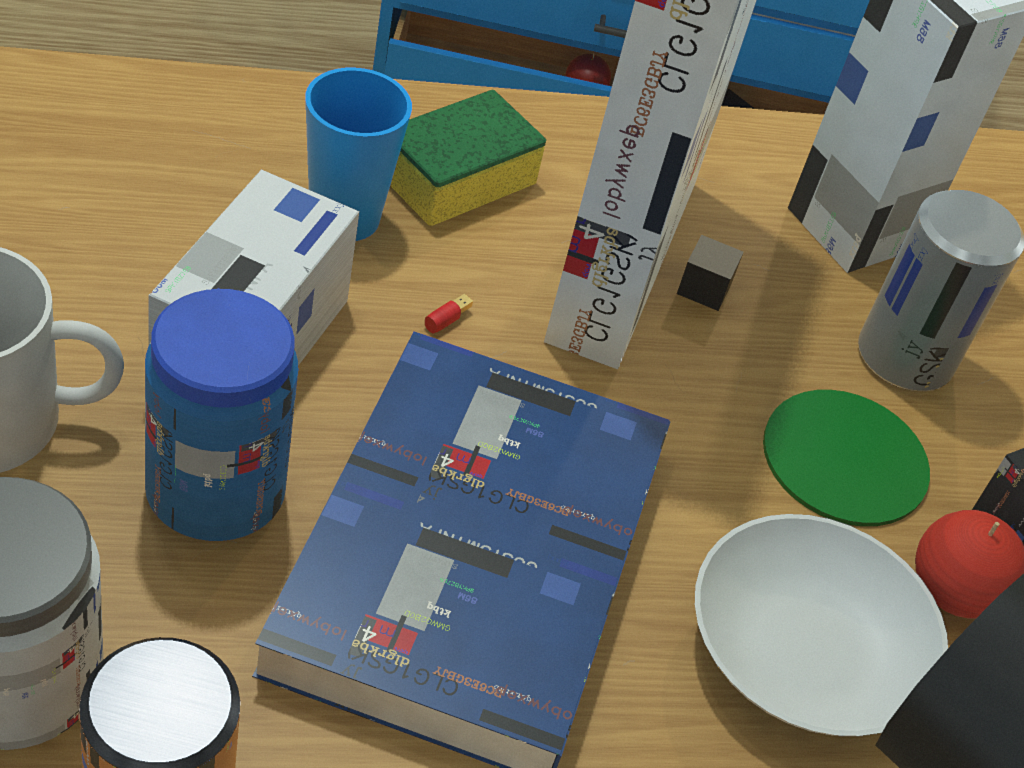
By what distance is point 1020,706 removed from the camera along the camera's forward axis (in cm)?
40.8

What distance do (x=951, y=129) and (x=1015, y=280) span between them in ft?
0.488

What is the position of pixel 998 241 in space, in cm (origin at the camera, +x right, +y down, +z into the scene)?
(29.1, -8.5, 96.9)

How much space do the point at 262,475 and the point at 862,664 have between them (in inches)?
13.54

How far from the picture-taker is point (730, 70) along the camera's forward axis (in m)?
1.035

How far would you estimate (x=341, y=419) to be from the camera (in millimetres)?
952

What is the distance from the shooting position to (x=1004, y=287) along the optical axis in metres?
1.131

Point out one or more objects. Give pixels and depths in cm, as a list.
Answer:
- book (467, 557): 86.2 cm
- bowl (817, 622): 90.7 cm

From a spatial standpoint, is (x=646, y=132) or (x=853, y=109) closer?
(x=646, y=132)

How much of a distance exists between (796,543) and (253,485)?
12.20 inches

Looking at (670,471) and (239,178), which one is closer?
(670,471)

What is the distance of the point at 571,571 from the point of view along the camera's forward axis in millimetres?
867

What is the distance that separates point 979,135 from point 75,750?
820mm

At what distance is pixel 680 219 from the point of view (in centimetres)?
112.1

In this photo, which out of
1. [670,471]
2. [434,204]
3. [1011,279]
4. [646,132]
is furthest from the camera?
[1011,279]

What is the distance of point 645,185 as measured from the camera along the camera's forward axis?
0.909 m

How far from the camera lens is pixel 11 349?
0.826m

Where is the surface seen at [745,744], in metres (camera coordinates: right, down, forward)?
(0.123, 0.190, 0.852)
